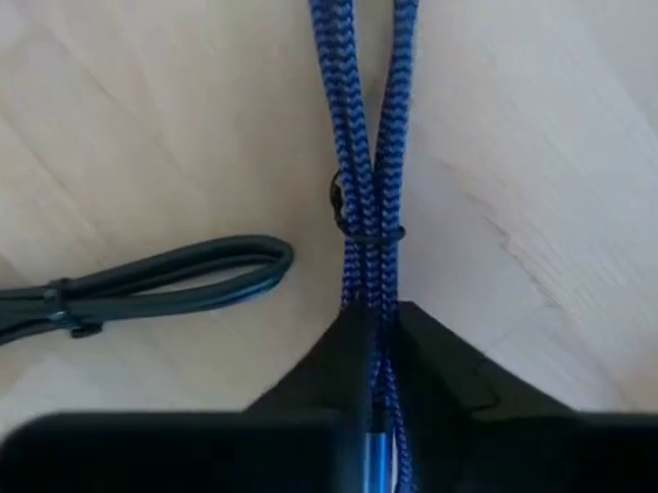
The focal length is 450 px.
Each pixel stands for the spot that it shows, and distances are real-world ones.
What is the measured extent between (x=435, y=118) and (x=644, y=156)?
0.056 metres

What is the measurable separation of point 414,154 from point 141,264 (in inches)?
2.76

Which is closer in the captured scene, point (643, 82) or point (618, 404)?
point (643, 82)

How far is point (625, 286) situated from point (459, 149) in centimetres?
6.1

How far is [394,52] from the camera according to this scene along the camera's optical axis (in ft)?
0.323

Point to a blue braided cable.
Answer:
(395,137)

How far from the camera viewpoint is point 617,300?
11.9cm

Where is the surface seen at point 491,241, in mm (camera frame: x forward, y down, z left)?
(114, -1, -42)

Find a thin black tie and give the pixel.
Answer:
(365,230)

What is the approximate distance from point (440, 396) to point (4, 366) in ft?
0.364

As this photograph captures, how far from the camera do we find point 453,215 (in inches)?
4.40

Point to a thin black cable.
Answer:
(111,295)

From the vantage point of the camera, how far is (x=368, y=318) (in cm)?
9.4

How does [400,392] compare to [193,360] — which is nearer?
[400,392]

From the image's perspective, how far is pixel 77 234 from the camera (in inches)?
4.28

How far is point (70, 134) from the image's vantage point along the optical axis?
10.3cm

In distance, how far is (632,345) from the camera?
123mm

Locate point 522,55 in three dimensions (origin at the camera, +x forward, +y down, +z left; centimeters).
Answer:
(10.3, -4.5, -4.6)

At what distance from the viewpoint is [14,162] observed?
104 mm
